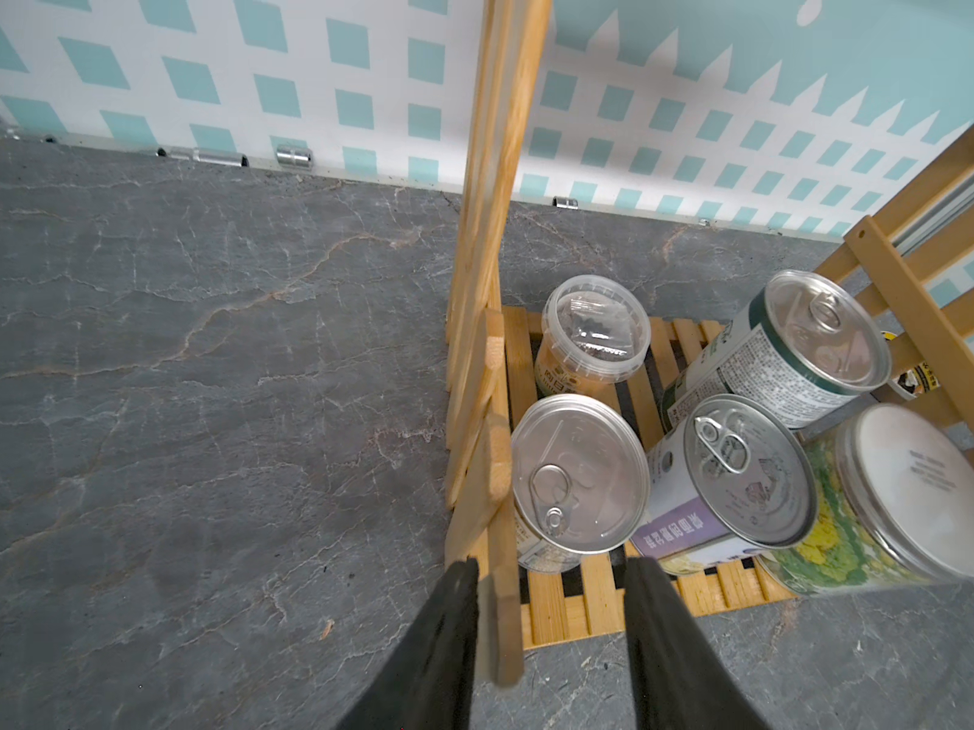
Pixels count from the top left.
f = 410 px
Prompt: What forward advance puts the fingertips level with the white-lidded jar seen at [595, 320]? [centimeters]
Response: 17.5 cm

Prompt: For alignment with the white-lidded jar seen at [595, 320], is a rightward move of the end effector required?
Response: yes

